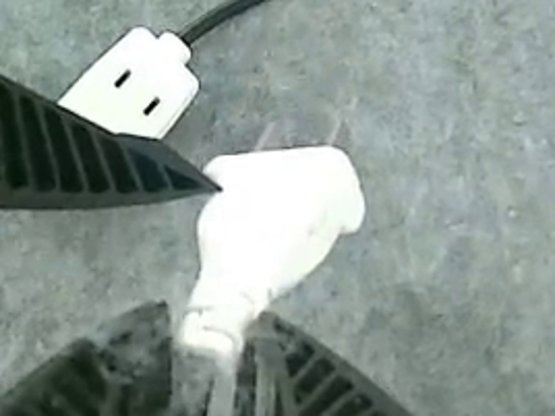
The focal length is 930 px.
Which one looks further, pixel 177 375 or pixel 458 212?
pixel 458 212

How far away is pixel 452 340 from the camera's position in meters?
0.321

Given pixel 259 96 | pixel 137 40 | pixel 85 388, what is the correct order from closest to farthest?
1. pixel 85 388
2. pixel 137 40
3. pixel 259 96

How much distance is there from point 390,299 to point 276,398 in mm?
207

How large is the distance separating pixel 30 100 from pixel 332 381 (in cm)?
5.5

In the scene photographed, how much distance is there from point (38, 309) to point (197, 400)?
176mm

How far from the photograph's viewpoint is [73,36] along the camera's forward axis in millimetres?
294

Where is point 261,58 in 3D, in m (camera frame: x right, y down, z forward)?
(-0.005, -0.050, 0.311)

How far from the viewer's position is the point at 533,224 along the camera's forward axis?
333 mm

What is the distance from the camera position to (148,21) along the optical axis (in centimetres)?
30.2

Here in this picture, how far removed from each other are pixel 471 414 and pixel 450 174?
0.082m

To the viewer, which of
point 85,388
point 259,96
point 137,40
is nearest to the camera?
point 85,388

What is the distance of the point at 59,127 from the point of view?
127 millimetres

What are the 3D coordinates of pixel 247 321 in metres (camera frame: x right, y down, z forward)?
(-0.004, 0.015, 0.126)

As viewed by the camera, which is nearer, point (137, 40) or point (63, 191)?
point (63, 191)

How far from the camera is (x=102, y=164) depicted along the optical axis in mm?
131

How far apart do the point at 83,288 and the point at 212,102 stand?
7.3 centimetres

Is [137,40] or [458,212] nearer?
[137,40]

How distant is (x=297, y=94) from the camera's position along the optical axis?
0.312 m

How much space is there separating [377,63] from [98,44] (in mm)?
95

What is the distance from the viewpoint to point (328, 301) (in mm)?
310

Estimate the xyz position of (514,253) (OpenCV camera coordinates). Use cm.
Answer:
(8.3, 1.6, 32.9)

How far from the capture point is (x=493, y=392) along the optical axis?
323 mm
